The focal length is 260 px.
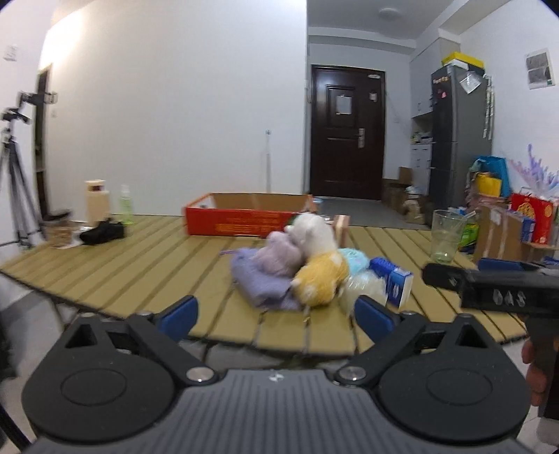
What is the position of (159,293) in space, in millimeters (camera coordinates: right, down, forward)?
(-189, 96, 387)

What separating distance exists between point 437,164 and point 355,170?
1694 millimetres

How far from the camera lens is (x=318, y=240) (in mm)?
378

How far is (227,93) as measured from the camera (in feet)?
5.613

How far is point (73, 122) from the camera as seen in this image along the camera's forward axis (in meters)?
1.920

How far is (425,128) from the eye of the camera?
10.717ft

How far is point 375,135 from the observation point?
3.745 m

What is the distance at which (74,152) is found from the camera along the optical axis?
2017mm

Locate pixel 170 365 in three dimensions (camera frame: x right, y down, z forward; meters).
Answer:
(-0.030, 0.037, 0.063)

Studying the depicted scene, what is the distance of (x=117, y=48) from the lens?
1.645m

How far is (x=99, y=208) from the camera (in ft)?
2.318

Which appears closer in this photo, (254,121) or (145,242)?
(145,242)

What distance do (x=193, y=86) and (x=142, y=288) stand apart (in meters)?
1.855

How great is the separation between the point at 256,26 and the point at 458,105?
1997 millimetres

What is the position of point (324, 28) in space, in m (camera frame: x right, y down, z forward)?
(0.741, -3.170, 3.059)

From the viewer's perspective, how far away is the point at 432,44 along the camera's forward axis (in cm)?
233.6

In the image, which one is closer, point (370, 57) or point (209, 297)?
point (209, 297)

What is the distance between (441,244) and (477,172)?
210.4 centimetres

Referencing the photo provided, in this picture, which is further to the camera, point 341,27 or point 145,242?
point 341,27

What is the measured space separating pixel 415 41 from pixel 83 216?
16.777 ft

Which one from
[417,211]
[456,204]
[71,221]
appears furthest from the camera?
[417,211]

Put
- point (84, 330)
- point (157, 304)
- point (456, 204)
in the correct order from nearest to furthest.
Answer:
1. point (84, 330)
2. point (157, 304)
3. point (456, 204)

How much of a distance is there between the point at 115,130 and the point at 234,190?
4.236ft
